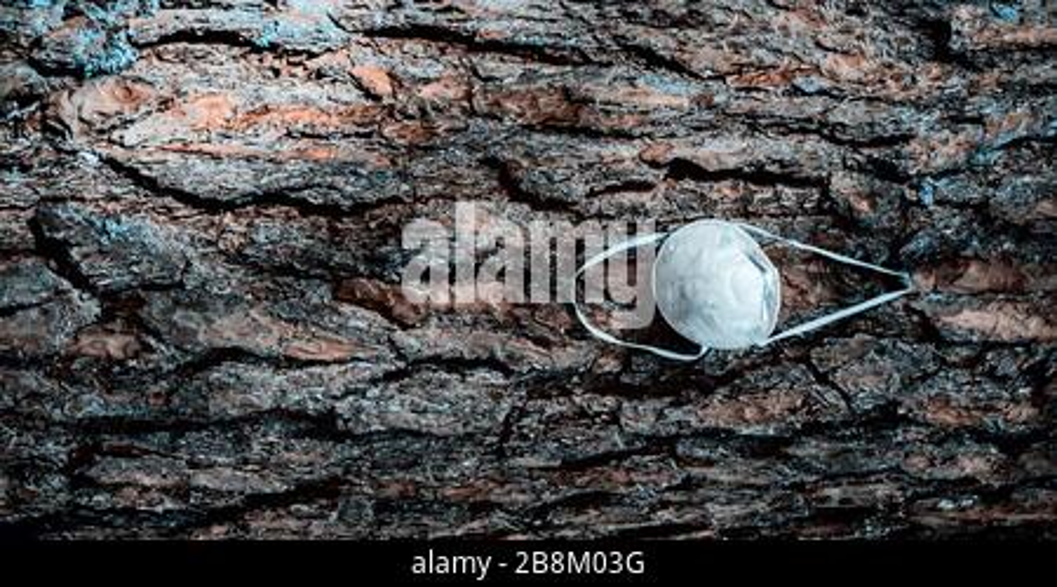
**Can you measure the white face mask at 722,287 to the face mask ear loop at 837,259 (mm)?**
141 mm

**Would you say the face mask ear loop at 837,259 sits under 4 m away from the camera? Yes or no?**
yes

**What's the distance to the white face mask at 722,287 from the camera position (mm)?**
1577 mm

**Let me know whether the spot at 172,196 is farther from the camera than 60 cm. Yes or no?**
yes

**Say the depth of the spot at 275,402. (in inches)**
63.2 in

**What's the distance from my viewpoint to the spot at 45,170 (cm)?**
155.5 cm

